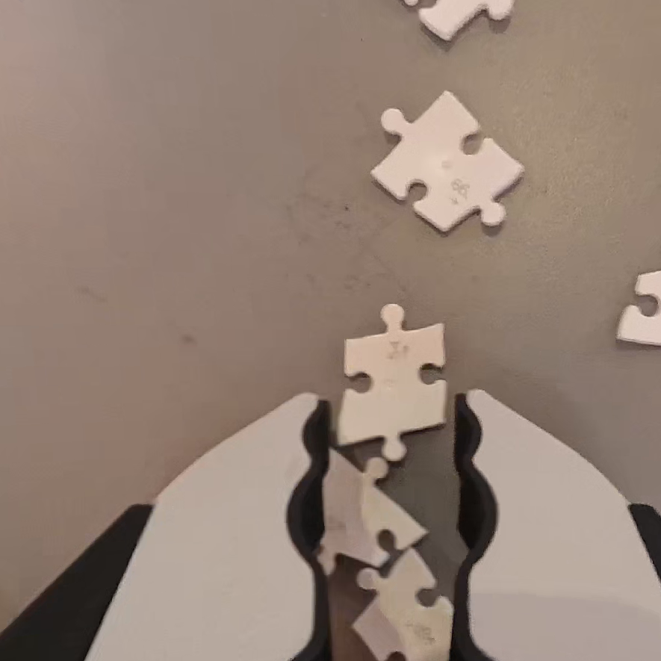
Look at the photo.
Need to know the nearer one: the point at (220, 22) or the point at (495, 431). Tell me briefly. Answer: Closer: the point at (495, 431)
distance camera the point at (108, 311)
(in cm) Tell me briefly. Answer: About 18 cm.
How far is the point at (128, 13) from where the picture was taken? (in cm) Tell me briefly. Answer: Close to 20 cm.
